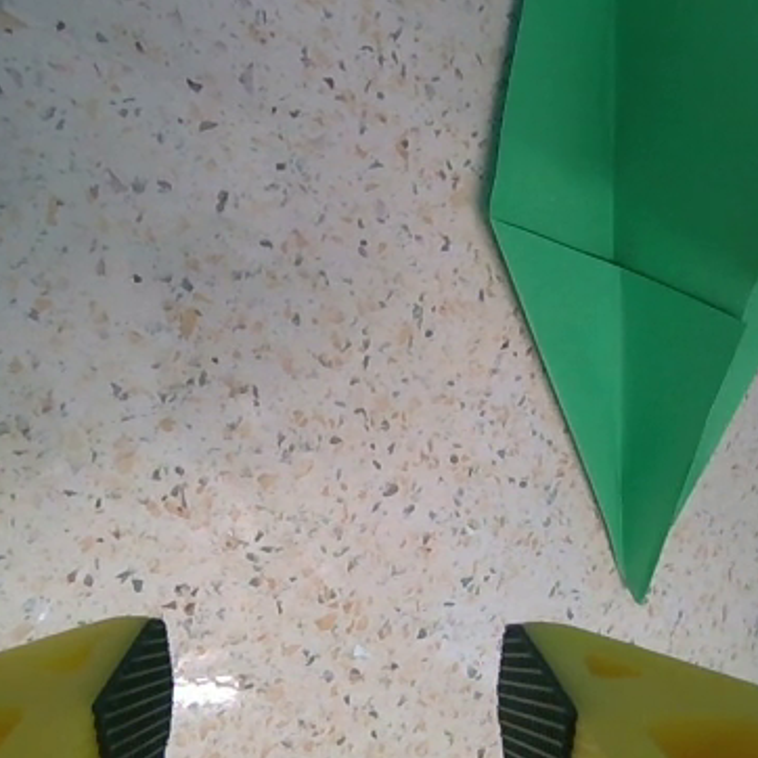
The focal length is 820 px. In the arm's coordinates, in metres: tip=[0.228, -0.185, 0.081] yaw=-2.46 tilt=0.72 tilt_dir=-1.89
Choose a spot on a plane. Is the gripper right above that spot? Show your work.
Plane: at (660, 172)
Where the gripper would land: (105, 509)
Offset right in the picture ≈ 0.144 m
Offset up in the picture ≈ 0.070 m
Picture right, in the arm's axes = (cos(yaw), sin(yaw)) = (cos(-2.46), sin(-2.46)) = (-0.777, -0.630)
Picture up, in the arm's axes = (-sin(yaw), cos(yaw)) = (0.630, -0.777)
Move = offset right · picture right + offset up · picture up = 0.144 · (-0.777, -0.630) + 0.070 · (0.630, -0.777) = (-0.068, -0.145) m
New position = tip + move = (0.228, -0.185) + (-0.068, -0.145) = (0.160, -0.330) m
Distance to move = √((-0.068)² + (-0.145)²) = 0.160 m
Lined up (within 0.02 m)? 0.160 ≥ 0.02, so no
